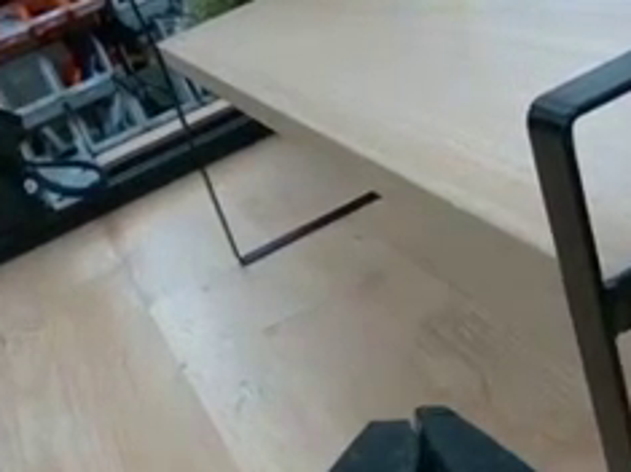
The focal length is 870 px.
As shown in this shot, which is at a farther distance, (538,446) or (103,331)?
(103,331)

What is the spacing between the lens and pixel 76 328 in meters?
0.561

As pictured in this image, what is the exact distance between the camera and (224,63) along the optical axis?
0.392m

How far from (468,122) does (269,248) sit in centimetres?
34.8

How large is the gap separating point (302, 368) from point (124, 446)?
9.5 cm

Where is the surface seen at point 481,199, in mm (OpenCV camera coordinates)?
(35, -7, 182)

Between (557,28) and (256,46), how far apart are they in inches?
6.42

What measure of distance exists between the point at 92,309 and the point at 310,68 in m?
0.309

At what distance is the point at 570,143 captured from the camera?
12.7 cm

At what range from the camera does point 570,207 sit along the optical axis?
0.430 ft

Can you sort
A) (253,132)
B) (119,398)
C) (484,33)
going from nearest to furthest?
(484,33)
(119,398)
(253,132)

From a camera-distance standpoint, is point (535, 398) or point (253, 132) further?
point (253, 132)

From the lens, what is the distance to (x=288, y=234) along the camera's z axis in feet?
1.876

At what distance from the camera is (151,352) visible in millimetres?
496

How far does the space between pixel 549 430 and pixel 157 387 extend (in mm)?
218

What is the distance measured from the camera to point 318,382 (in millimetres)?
411

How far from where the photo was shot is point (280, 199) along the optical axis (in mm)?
633

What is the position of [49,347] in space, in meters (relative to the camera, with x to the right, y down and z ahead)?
(-0.170, 0.072, 0.550)

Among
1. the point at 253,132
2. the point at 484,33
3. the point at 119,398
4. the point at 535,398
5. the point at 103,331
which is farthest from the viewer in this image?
the point at 253,132

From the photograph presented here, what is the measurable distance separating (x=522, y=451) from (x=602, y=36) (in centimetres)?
15.7

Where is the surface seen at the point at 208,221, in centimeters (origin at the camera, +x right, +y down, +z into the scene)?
(-8.0, -1.0, 64.9)

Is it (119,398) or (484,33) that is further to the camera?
(119,398)

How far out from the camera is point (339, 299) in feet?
1.558
